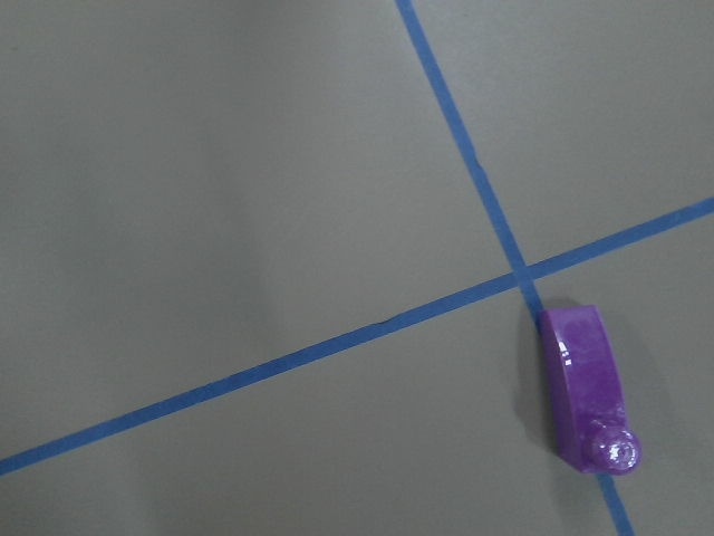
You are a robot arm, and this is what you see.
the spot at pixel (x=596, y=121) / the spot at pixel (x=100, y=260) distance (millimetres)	358
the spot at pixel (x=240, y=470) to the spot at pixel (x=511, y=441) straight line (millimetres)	180
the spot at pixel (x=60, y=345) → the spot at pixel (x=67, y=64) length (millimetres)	205
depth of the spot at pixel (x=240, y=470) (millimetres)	347
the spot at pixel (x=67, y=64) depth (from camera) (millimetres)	380
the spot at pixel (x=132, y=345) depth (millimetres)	359
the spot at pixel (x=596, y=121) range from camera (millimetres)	355
